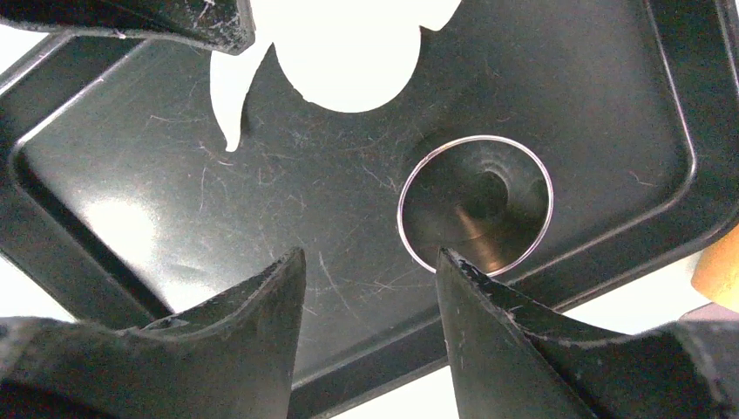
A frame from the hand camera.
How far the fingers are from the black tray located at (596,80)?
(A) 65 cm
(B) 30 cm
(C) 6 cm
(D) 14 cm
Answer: D
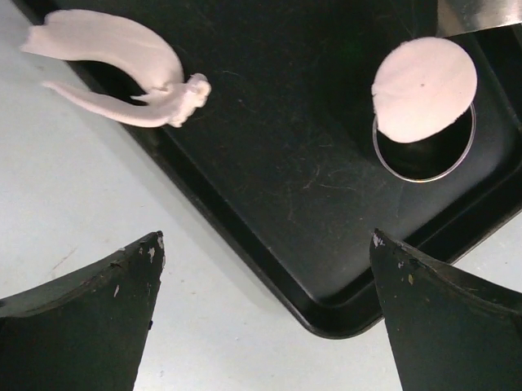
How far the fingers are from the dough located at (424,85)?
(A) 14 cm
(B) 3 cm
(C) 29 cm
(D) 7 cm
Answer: A
